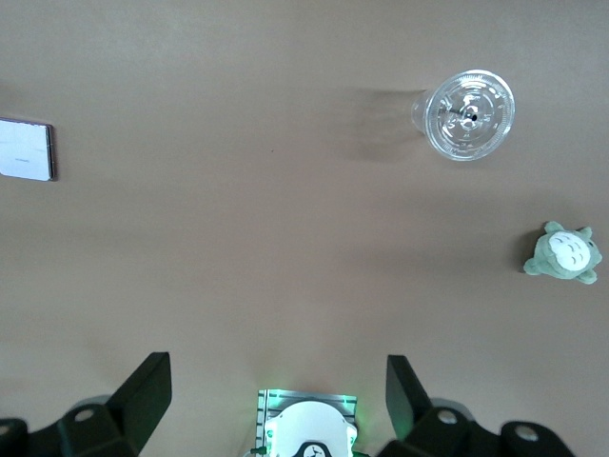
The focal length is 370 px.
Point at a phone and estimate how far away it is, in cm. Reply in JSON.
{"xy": [26, 149], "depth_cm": 55.1}
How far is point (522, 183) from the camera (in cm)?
58.1
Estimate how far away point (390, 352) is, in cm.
69.6
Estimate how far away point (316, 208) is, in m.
0.598
